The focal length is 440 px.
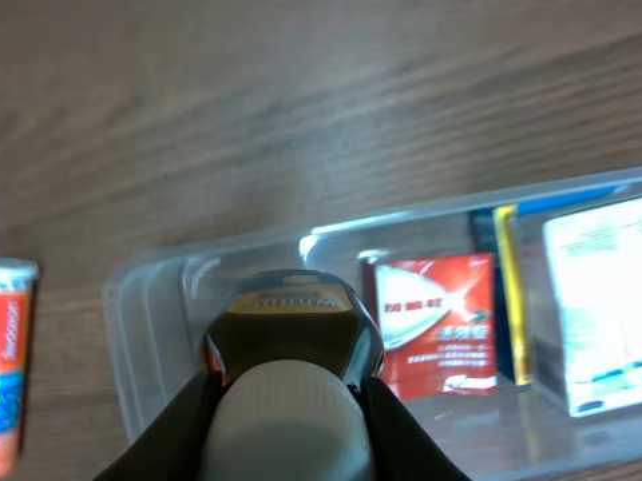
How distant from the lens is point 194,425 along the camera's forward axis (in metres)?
0.070

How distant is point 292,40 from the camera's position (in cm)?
28.1

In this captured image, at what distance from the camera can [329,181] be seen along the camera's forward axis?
0.951 ft

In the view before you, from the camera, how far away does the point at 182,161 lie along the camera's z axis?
0.913 ft

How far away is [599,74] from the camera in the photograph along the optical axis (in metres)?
0.304

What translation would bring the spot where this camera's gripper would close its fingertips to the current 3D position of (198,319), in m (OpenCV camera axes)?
(-0.074, 0.019, 0.192)

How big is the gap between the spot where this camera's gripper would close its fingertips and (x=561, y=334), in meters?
0.195

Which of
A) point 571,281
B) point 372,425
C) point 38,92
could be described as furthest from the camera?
point 38,92

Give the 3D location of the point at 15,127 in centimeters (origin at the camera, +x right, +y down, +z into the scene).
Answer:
(-19.8, -7.4, 26.5)

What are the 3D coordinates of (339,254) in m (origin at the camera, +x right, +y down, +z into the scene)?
(0.011, 0.009, 0.293)

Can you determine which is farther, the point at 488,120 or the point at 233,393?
the point at 488,120

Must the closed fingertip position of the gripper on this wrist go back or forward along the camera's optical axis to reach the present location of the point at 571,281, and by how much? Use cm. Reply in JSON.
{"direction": "forward", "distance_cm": 13.7}

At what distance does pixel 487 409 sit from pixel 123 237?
10.90 inches

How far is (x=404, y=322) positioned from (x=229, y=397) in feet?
0.661

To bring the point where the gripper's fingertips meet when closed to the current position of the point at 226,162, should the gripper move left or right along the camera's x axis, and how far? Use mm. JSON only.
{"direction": "left", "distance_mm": 54}

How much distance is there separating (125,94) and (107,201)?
0.231ft

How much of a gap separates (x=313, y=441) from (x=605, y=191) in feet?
0.768

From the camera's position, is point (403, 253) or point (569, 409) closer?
point (569, 409)

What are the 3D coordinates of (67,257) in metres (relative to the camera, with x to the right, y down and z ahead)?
(-0.168, 0.011, 0.274)

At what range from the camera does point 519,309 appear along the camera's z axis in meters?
0.270

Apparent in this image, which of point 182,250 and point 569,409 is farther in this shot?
point 182,250

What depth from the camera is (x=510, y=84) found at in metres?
0.298

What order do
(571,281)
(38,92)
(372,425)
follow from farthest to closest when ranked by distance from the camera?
1. (38,92)
2. (571,281)
3. (372,425)

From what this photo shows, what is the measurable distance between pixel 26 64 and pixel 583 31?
1.202 ft

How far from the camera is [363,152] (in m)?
0.291

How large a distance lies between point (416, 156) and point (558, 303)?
123 millimetres

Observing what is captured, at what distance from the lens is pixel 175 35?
0.894 ft
